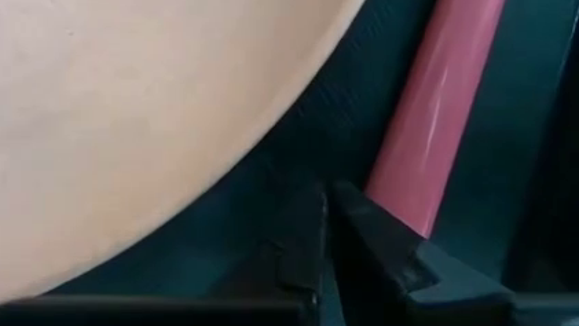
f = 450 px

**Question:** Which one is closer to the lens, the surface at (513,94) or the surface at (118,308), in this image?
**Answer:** the surface at (118,308)

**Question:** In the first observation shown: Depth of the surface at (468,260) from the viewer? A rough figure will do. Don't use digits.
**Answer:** eleven centimetres

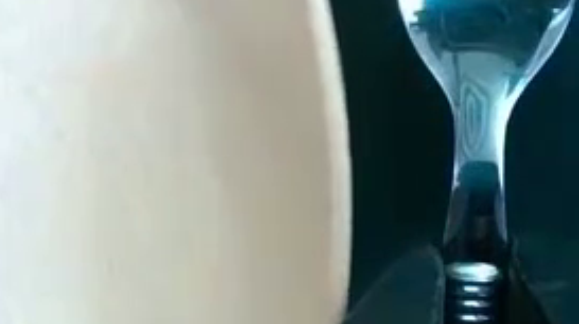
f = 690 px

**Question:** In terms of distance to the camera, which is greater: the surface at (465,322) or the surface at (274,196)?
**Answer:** the surface at (274,196)

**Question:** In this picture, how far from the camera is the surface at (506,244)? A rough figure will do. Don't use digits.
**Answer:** ten centimetres

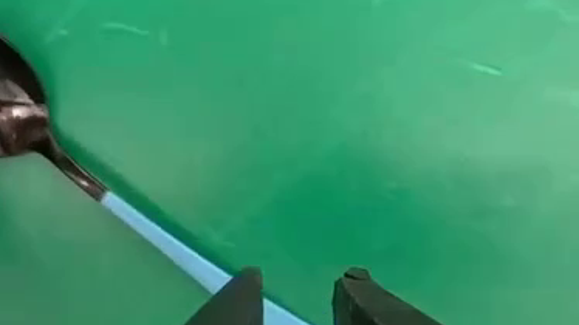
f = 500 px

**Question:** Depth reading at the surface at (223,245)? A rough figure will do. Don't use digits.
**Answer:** seventeen centimetres

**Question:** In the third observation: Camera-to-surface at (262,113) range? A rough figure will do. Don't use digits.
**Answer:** sixteen centimetres

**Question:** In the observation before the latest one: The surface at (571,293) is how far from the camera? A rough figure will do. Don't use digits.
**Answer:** eight centimetres

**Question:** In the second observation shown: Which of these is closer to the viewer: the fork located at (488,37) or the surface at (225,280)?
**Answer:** the fork located at (488,37)

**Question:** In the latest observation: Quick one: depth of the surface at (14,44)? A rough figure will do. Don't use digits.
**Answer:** seventeen centimetres

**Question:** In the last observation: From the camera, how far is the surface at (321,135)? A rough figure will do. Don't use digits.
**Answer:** sixteen centimetres

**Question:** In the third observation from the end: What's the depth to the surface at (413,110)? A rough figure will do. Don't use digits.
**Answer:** ten centimetres

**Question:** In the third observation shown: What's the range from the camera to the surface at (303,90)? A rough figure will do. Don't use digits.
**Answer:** sixteen centimetres

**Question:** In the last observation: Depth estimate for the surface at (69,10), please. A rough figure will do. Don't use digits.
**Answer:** sixteen centimetres

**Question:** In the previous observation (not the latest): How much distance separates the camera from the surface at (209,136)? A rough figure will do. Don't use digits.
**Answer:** fourteen centimetres

